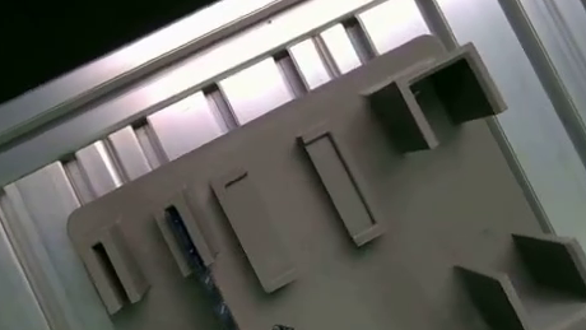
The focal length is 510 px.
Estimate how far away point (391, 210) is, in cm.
24.6
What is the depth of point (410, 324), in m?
0.244
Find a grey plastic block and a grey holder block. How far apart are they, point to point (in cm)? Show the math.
Grey plastic block: pixel (455, 88), depth ≈ 23.3 cm
Grey holder block: pixel (535, 305), depth ≈ 22.8 cm
Offset across the image ≈ 10.5 cm
Depth offset = 23.3 − 22.8 = 0.5 cm
Straight-line distance = √(offset across the image² + depth offset²) = √(10.5² + 0.5²) = 10.5 cm
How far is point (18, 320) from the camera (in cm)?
24.6
